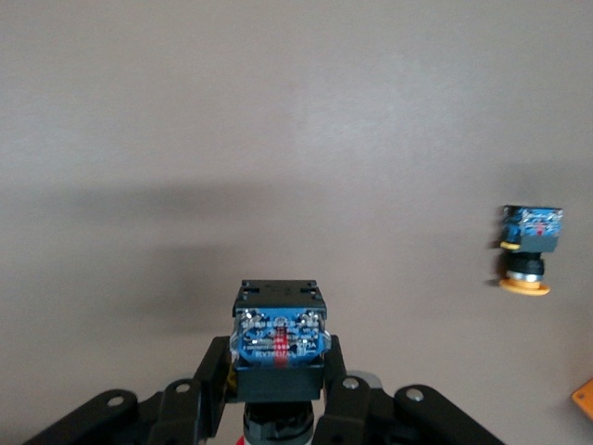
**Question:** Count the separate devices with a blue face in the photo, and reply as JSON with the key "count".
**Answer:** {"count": 2}

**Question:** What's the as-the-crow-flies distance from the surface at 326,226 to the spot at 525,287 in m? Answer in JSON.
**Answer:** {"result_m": 0.182}

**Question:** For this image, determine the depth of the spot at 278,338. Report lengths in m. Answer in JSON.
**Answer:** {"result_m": 0.131}

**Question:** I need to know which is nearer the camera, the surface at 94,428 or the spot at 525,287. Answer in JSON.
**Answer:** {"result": "surface at 94,428"}

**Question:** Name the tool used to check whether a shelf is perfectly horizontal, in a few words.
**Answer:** a spirit level

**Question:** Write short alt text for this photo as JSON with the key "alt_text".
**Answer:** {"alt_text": "A black gripper seen from above a plain grey surface, with a small blue, black and yellow-orange part lying to the right."}

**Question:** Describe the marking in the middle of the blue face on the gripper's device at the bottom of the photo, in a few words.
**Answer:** a red vertical stripe

